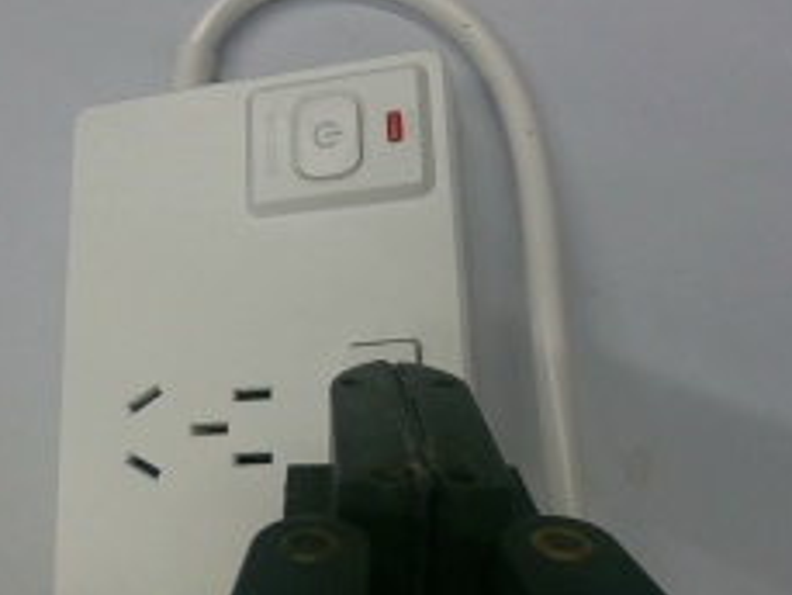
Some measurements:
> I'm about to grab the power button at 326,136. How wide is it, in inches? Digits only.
0.5
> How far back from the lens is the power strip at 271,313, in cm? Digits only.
14.9
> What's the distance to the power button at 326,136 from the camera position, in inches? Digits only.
5.9
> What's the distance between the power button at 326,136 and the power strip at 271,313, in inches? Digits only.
1.5
